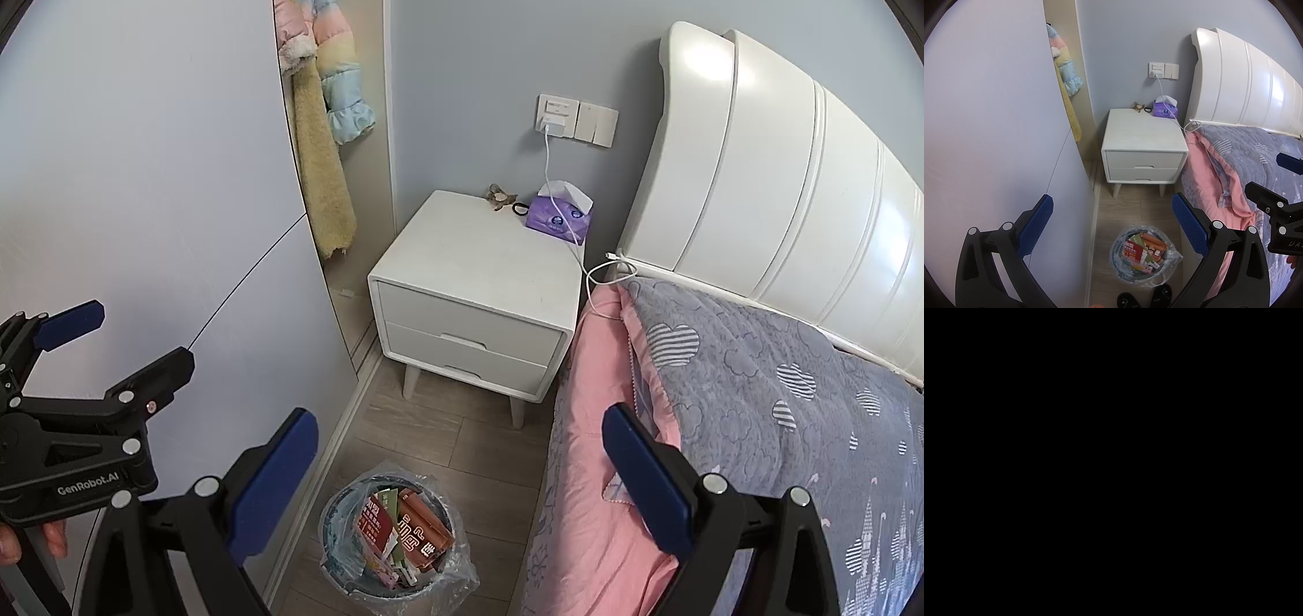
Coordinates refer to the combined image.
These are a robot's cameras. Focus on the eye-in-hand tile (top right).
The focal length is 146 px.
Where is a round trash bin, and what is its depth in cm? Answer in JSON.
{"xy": [1142, 257], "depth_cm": 48.4}
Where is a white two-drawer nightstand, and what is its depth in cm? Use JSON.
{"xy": [1144, 147], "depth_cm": 61.3}
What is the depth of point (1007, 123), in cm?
20.6
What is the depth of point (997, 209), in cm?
16.8
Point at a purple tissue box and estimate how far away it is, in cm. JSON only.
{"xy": [1165, 109], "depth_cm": 71.9}
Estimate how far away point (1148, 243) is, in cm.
53.6
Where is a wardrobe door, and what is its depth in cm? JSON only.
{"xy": [995, 118], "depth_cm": 17.3}
